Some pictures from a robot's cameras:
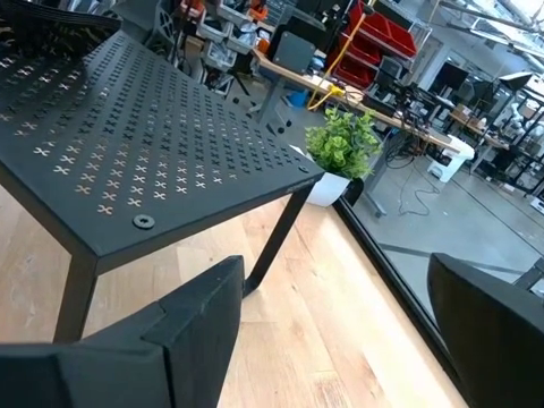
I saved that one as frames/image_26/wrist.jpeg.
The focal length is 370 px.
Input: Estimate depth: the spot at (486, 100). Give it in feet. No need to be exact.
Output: 14
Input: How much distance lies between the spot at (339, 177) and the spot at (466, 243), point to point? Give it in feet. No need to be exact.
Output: 11
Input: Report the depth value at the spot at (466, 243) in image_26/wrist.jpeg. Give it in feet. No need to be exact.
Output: 11
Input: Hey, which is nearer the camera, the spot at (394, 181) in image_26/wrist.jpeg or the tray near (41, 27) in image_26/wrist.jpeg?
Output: tray near (41, 27) in image_26/wrist.jpeg
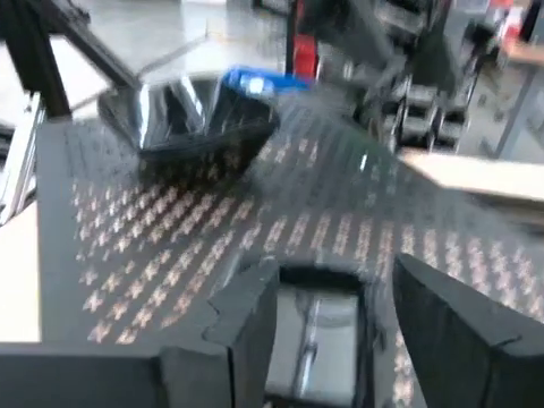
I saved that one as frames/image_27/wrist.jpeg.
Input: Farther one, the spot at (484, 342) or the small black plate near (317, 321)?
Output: small black plate near (317, 321)
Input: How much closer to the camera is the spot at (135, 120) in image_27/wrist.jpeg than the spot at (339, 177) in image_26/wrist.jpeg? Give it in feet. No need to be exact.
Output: 1
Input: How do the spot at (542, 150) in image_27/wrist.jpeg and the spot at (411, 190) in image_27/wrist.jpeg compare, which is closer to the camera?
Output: spot at (411, 190) in image_27/wrist.jpeg
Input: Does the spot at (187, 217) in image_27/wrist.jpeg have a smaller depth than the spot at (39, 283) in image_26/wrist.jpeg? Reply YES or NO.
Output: YES
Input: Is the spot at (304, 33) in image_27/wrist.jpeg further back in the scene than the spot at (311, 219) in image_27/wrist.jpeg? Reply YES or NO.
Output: YES
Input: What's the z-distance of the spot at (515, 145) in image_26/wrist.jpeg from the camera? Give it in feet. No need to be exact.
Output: 14
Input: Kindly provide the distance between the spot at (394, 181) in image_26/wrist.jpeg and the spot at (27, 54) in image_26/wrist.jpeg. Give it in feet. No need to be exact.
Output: 13
